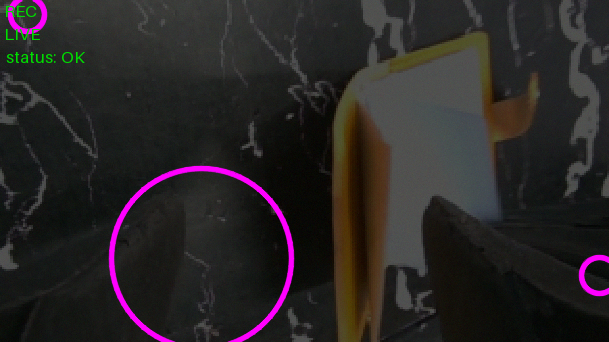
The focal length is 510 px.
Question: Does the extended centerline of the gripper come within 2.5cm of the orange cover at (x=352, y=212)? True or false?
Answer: false

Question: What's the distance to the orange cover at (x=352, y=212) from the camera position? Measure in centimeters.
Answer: 19.3cm

